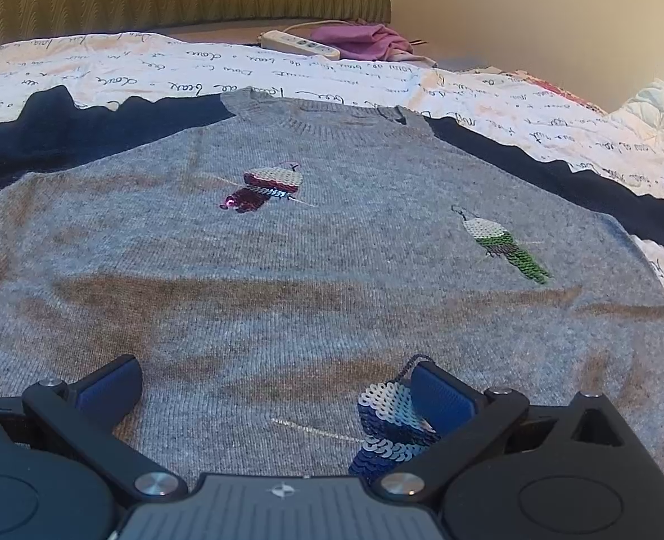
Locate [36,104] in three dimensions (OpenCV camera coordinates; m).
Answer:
(-0.218, -0.126, 0.239)

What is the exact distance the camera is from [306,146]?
0.294 metres

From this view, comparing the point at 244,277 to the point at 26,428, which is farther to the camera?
the point at 244,277

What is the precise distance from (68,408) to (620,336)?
0.839 feet

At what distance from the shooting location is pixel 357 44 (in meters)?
0.827

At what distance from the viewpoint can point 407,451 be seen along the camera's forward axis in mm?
125

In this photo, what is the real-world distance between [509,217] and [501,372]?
0.144m

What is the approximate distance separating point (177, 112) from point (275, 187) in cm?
13.5

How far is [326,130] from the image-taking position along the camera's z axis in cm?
32.4

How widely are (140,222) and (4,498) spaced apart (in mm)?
161

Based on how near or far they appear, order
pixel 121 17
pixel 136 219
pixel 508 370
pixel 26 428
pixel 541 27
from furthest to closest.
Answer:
pixel 541 27, pixel 121 17, pixel 136 219, pixel 508 370, pixel 26 428

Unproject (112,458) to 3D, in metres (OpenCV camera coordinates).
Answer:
(-0.038, 0.034, 0.061)

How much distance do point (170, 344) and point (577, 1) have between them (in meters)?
2.056

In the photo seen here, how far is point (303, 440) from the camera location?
12.3cm

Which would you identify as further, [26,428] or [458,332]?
[458,332]

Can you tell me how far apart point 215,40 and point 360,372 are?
926 millimetres

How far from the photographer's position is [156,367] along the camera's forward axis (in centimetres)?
13.1

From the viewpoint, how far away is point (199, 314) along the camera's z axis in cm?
15.3

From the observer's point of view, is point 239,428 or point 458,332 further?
point 458,332

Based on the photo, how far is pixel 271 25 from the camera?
3.707 ft

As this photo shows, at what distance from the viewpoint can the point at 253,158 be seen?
0.875 ft

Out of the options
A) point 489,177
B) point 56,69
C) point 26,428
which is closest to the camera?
point 26,428

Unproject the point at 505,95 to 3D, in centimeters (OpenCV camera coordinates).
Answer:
(29.8, -28.6, 61.7)
